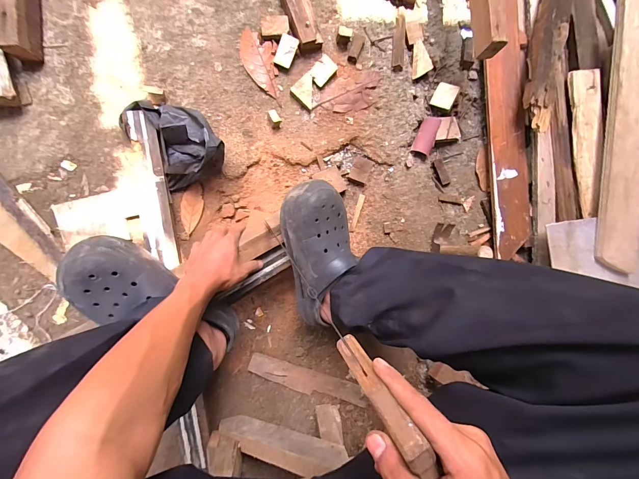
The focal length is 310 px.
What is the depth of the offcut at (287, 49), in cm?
66.7
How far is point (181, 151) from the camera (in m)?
0.559
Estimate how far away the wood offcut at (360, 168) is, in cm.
70.5
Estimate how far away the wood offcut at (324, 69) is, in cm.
69.2
